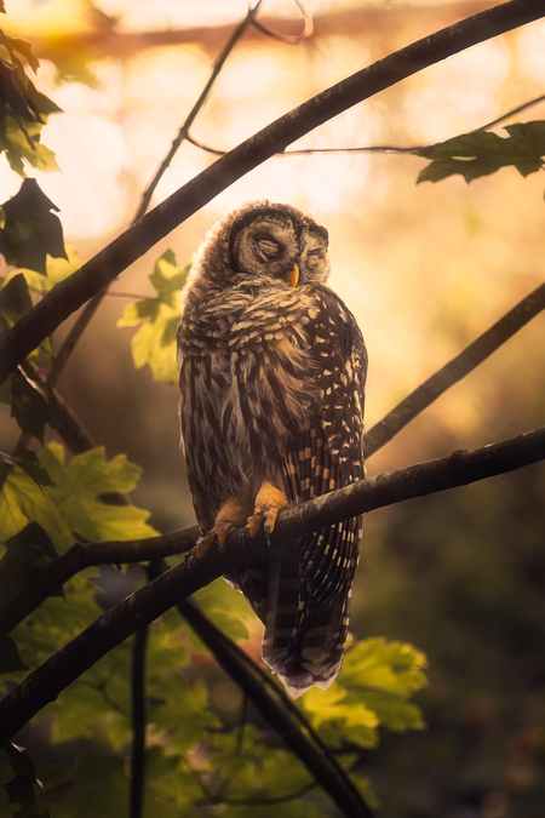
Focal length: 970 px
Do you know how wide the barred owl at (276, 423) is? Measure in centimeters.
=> ~16.5 centimeters
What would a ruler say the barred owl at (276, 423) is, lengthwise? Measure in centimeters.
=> ~45.0 centimeters
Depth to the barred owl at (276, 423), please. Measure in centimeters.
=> ~87.8 centimeters
